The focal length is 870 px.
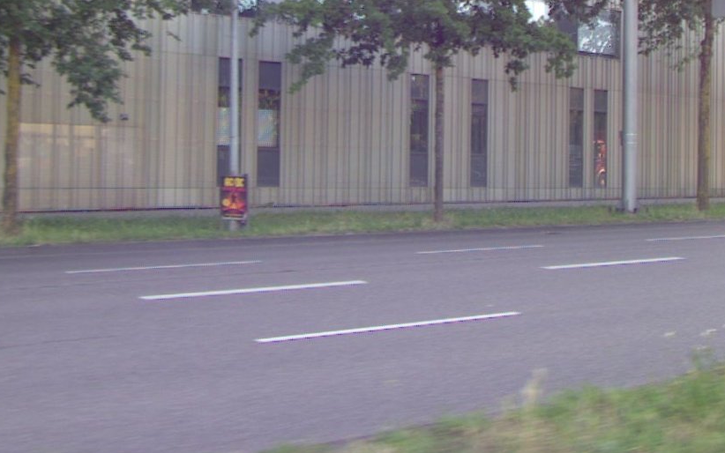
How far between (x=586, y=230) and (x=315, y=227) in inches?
233

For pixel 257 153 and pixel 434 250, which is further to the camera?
pixel 257 153

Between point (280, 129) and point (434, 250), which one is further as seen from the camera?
point (280, 129)

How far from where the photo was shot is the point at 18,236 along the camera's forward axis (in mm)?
14811

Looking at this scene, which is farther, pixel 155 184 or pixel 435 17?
pixel 155 184

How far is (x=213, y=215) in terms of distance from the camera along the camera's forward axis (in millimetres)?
20303

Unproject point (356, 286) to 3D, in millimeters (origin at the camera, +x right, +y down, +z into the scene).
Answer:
(-60, 637, 9750)

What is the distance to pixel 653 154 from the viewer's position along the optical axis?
35728mm

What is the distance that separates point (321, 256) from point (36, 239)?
5080mm

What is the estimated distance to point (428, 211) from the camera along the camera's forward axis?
2120 centimetres

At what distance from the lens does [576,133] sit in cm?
3332

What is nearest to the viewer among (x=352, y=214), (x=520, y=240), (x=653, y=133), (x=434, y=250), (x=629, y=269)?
(x=629, y=269)

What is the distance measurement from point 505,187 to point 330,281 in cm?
2175

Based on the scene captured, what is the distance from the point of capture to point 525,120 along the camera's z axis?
31.7 metres

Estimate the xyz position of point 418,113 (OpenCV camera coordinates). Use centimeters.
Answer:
(193, -372, 2942)

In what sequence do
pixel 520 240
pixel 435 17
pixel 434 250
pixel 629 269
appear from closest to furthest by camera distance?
pixel 629 269 < pixel 434 250 < pixel 520 240 < pixel 435 17

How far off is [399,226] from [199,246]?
5.28 metres

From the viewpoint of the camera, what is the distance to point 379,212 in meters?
21.8

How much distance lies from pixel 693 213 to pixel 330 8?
38.3 ft

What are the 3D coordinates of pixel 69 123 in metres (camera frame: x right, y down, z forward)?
(-7.81, -2.63, 22.91)

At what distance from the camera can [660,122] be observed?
35679 mm

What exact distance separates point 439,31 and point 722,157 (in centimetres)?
2251

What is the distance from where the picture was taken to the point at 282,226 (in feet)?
57.8
